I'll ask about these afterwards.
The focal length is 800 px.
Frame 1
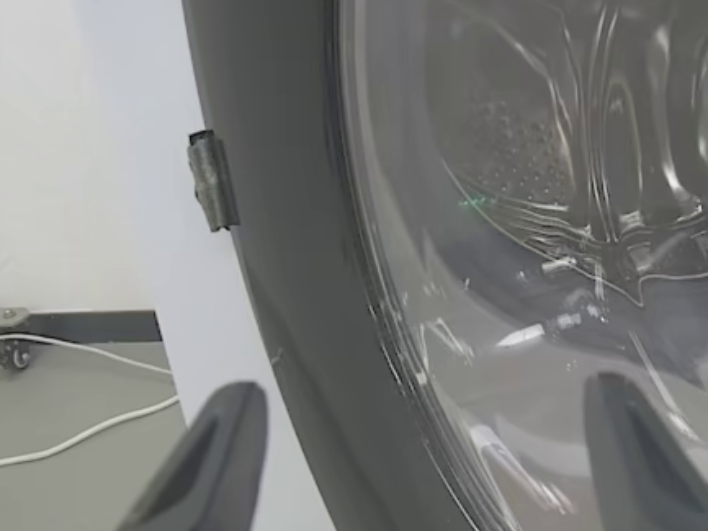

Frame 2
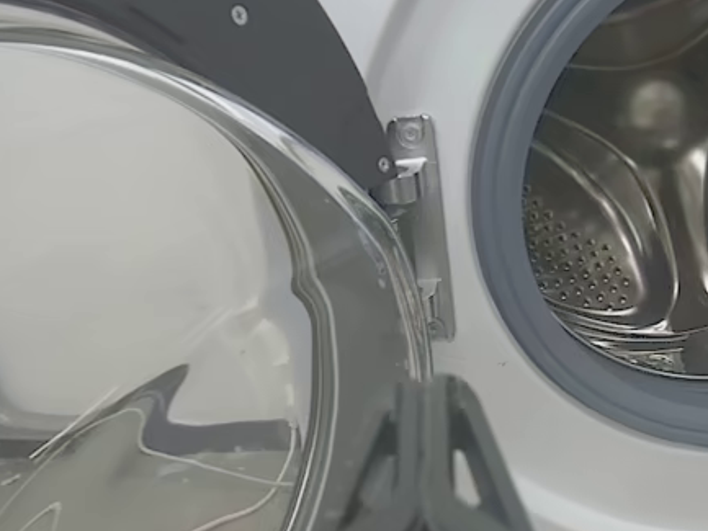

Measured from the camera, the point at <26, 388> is 305 mm away.
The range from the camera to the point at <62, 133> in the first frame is 1092 mm.
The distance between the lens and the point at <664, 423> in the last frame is 508 mm.
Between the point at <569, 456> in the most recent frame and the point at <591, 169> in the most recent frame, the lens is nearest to the point at <569, 456> in the most recent frame.
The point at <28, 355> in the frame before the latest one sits 1210 mm from the camera.
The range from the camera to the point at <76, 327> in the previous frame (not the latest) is 1230 mm.
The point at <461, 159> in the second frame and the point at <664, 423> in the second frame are 222 mm apart.
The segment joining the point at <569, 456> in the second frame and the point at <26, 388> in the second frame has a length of 356 mm.
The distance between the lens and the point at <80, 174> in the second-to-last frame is 1112 mm.
